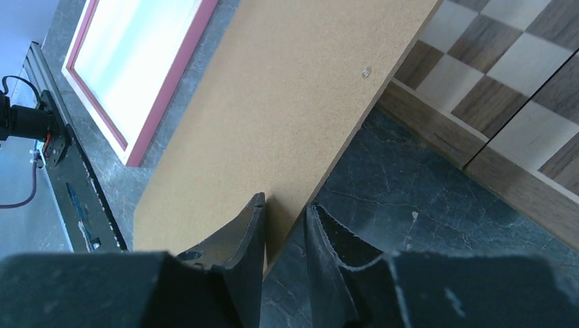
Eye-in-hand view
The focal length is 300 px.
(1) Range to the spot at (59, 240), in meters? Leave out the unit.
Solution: 0.555
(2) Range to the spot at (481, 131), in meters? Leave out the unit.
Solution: 0.186
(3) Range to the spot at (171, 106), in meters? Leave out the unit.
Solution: 0.407
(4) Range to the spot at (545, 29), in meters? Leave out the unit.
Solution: 0.173
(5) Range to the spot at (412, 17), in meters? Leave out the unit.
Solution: 0.108
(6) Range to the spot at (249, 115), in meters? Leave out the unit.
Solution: 0.180
